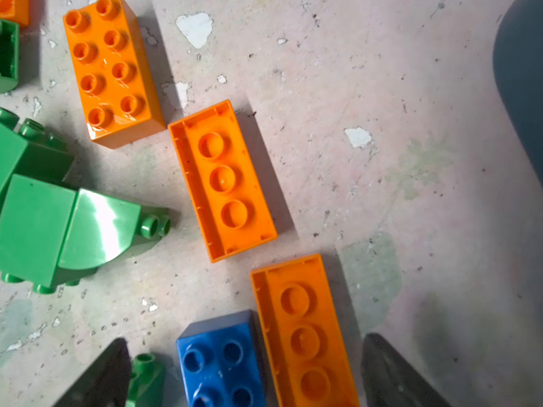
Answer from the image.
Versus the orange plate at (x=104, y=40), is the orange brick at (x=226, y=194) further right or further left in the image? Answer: right
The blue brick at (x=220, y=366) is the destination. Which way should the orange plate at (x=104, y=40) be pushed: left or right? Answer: right
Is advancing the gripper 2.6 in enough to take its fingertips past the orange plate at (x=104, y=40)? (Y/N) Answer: N
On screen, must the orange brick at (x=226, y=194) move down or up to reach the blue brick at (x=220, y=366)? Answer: down
